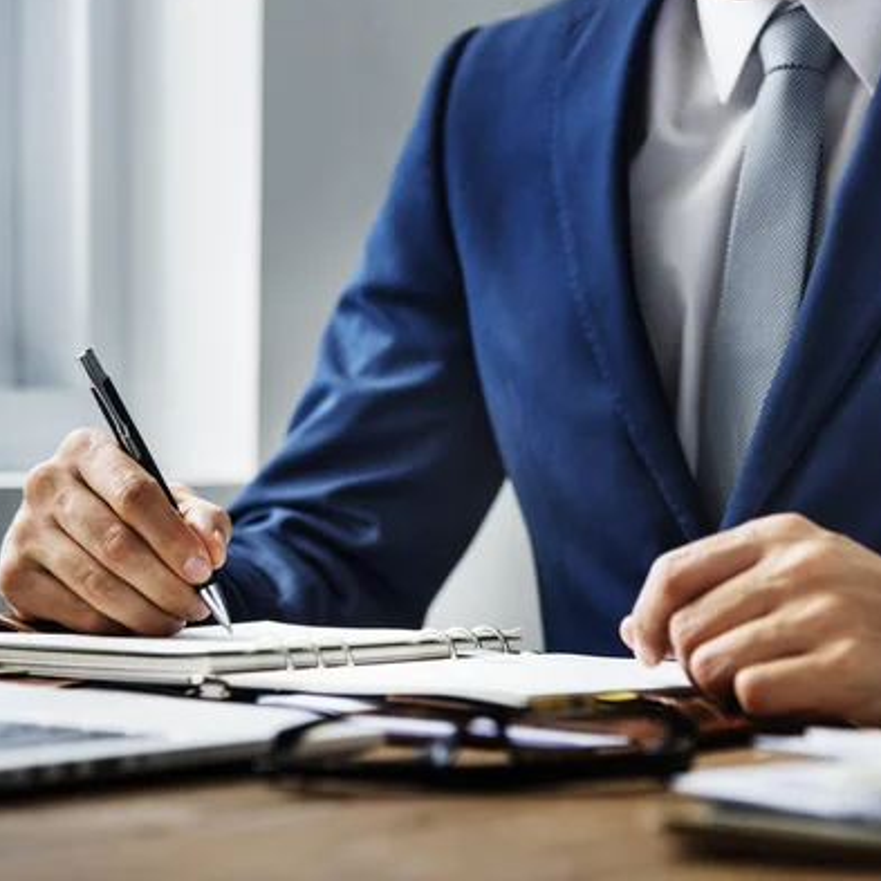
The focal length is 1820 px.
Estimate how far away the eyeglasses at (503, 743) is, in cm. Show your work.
Edges: (271, 746), (696, 740)
Actual size ~ 17.3 cm
Size in pixels = sqrt((696 - 271)**2 + (746 - 740)**2) = 425 px
Distance from the camera = focal length * actual size / size in pixels = 1820 * 17.3 / 425 = 74.1 cm
